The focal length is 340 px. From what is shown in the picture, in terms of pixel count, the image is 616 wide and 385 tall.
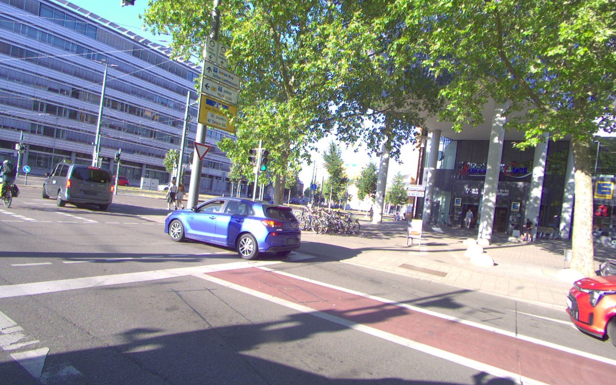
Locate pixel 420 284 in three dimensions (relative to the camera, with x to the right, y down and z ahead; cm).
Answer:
(269, 212, 816)

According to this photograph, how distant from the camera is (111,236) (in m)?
9.10

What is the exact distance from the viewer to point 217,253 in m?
8.85

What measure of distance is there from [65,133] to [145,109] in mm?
14053

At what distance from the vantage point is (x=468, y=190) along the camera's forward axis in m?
34.5

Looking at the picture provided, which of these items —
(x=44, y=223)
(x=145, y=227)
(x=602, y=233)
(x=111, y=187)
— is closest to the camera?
(x=44, y=223)

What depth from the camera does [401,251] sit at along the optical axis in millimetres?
13181

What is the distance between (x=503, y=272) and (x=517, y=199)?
2366cm

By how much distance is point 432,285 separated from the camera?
320 inches

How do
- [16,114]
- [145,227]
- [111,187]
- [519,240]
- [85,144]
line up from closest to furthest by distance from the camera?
[145,227] → [111,187] → [519,240] → [16,114] → [85,144]

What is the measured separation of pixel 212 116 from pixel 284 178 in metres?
4.83

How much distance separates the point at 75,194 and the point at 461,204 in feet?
108

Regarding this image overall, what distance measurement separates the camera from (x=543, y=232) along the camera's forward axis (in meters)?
31.4

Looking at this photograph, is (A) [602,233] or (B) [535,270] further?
(A) [602,233]

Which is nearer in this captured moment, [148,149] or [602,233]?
[602,233]

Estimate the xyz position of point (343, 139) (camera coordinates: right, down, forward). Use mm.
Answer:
(2239, -3206, 21791)

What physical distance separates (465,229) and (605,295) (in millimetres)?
29758

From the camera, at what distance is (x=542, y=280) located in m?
10.2

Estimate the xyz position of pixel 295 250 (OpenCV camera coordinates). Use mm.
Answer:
(-324, 1442, 8748)

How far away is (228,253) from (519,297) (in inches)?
282

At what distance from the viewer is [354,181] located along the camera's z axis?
46.9 metres

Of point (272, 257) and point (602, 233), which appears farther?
point (602, 233)

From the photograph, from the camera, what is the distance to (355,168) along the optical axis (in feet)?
162
